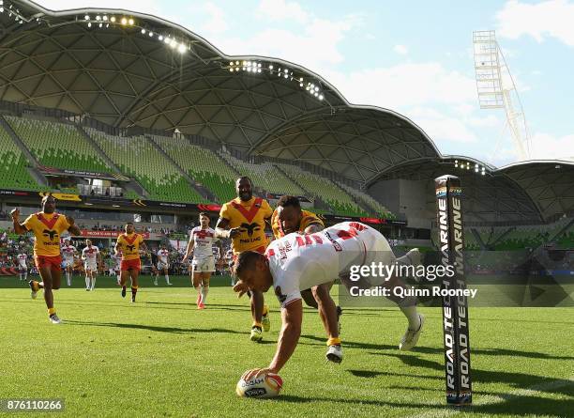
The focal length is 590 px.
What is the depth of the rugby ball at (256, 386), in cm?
461.3
